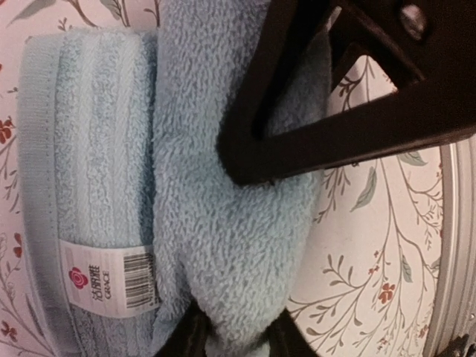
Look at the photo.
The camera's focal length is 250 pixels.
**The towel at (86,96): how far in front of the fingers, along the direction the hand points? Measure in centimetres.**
1.6 centimetres

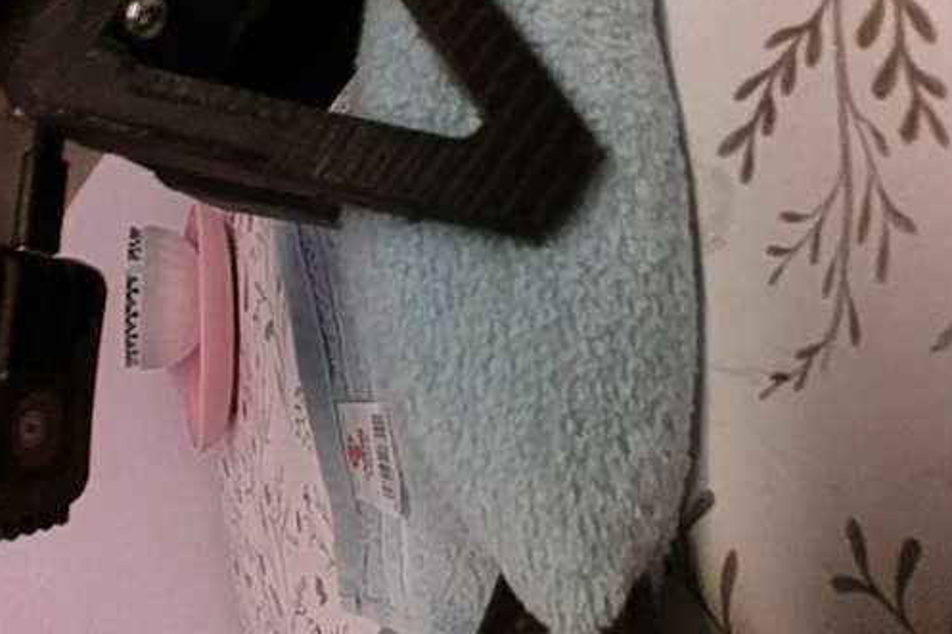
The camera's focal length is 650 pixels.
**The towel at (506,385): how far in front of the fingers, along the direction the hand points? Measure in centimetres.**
0.7 centimetres

